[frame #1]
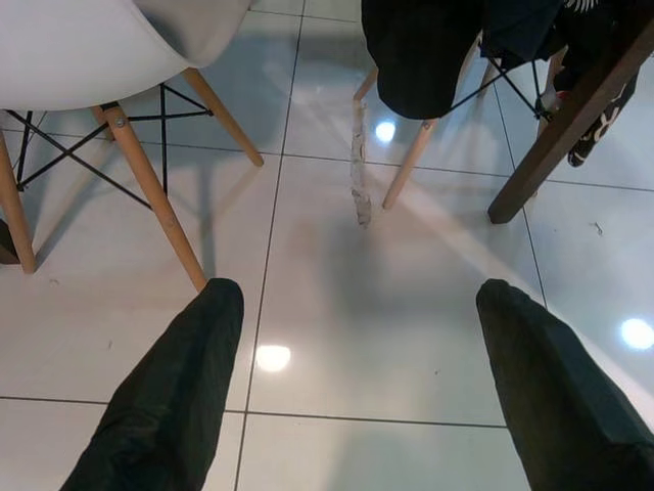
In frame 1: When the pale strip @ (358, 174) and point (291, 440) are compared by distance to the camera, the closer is point (291, 440).
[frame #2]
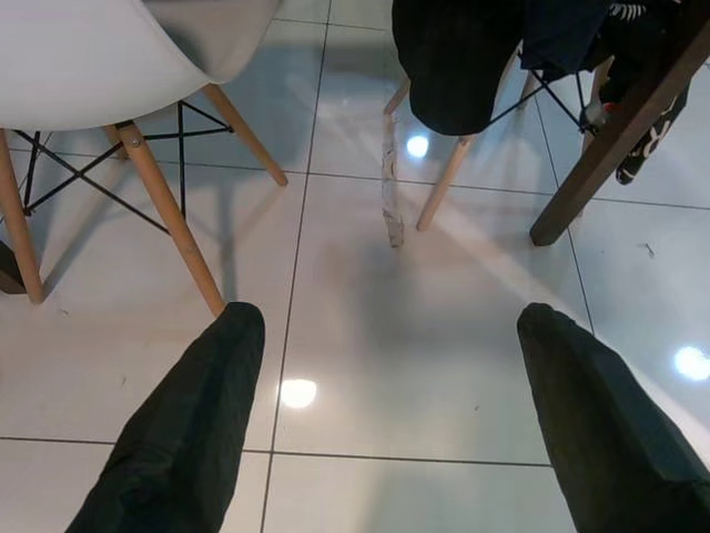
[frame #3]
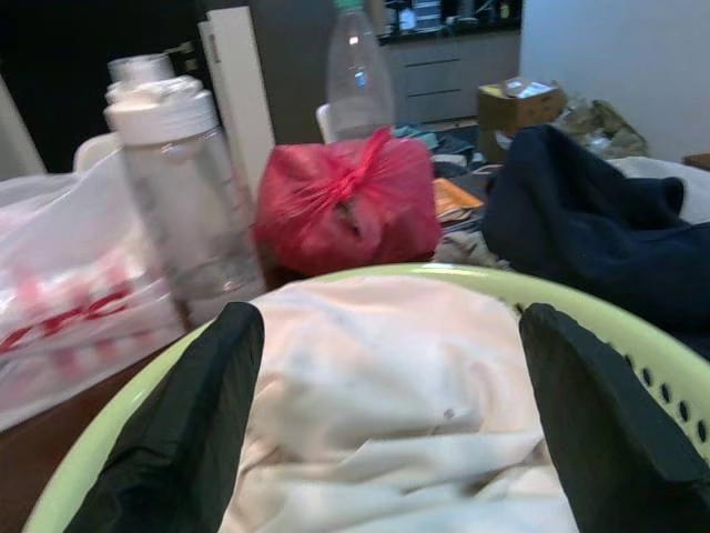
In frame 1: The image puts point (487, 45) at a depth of 0.441 metres.
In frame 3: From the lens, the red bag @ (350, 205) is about 0.362 metres away.
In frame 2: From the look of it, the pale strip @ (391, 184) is 0.937 metres from the camera.
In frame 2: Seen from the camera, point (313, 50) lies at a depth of 1.129 metres.
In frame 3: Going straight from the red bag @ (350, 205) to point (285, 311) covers 0.188 metres.
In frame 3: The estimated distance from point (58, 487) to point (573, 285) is 0.248 metres.
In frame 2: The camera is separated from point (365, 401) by 0.713 metres.
